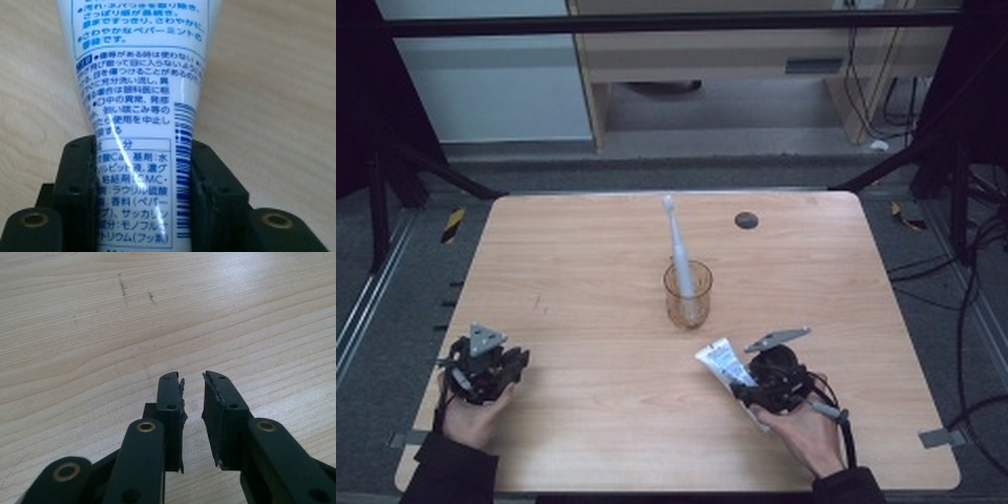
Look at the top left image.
What's the 3D distance point (x=111, y=205) to the white toothpaste tube located at (x=137, y=48)?
1.7 in.
What's the 3D distance point (x=175, y=118) to point (x=308, y=137)?
3.2 in.
What's the 3D distance point (x=200, y=184) to point (x=140, y=119)?
0.9 in.
What's the 3D distance point (x=94, y=141) to point (x=319, y=221)?
3.7 in.
Point (x=200, y=184): less than 8 in from camera? True or false?
True.
camera to point (x=308, y=137) distance pls
6.0 in.
